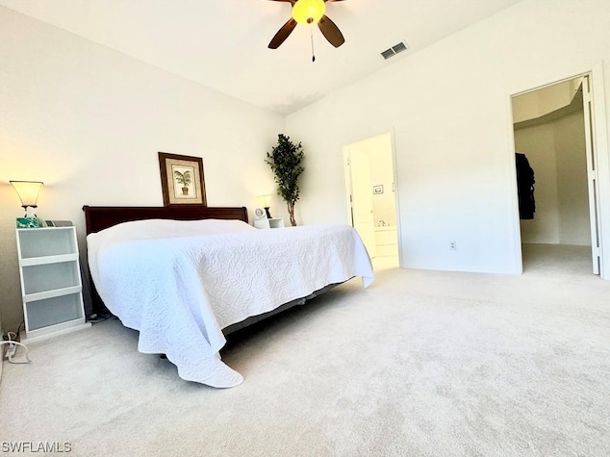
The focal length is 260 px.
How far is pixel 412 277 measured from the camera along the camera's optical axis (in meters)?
3.11

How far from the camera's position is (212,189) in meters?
3.72

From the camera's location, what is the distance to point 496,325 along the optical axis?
5.38 ft

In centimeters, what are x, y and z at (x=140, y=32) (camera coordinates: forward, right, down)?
(263, -169, -202)

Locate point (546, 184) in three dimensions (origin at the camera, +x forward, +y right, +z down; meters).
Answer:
(5.06, 4.77, -0.87)

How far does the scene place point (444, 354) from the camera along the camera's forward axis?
1355 mm

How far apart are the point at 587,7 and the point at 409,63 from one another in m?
1.62

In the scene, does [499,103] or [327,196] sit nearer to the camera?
[499,103]

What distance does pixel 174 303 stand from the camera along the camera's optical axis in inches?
48.0

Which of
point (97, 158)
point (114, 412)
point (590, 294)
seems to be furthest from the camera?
point (97, 158)

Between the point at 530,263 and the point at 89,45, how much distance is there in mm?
5777

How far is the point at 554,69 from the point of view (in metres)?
2.55

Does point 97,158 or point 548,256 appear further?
point 548,256

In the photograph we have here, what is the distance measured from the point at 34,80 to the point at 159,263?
8.44 ft

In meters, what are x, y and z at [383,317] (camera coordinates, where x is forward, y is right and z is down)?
(1.91, 0.59, 0.67)

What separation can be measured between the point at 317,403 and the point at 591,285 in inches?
110

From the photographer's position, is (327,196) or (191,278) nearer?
(191,278)

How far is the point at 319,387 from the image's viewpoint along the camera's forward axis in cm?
115

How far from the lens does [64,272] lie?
2.29 metres

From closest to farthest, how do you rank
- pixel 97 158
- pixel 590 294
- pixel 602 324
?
pixel 602 324, pixel 590 294, pixel 97 158

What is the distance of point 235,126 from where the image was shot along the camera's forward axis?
408 centimetres

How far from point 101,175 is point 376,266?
373 cm

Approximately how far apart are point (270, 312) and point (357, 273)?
47.3 inches
